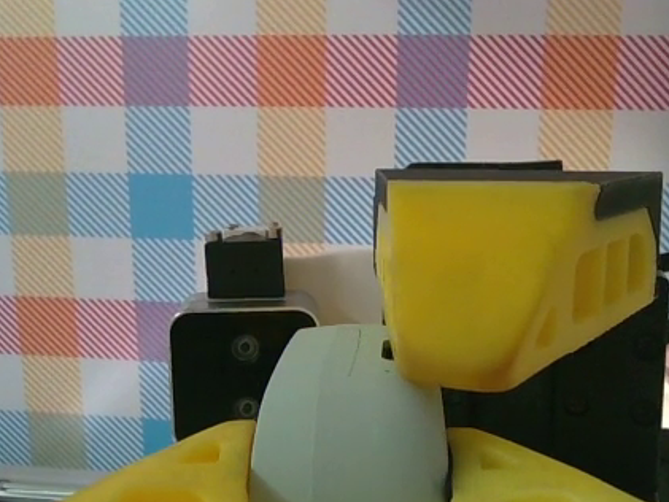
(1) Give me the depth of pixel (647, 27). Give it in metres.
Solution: 0.718 m
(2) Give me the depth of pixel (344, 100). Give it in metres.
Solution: 0.773 m
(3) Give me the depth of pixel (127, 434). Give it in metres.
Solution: 0.911 m
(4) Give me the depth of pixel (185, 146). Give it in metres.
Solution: 0.810 m
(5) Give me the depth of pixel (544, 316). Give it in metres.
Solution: 0.084 m
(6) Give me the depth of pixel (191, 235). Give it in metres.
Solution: 0.835 m
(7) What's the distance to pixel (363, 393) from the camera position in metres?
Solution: 0.090 m
